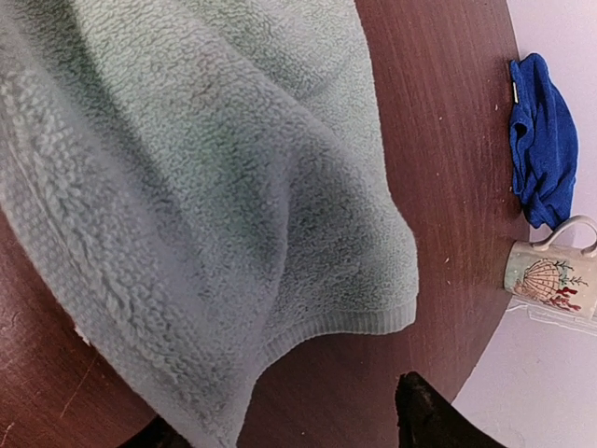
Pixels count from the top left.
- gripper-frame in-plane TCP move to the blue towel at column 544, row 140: right 29 centimetres and up 6 centimetres
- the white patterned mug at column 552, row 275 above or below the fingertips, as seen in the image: above
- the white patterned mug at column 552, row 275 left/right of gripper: right
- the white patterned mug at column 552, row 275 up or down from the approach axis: down
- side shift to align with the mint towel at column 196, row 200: left 3 centimetres
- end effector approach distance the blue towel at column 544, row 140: 25 centimetres
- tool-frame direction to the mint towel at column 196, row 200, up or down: up
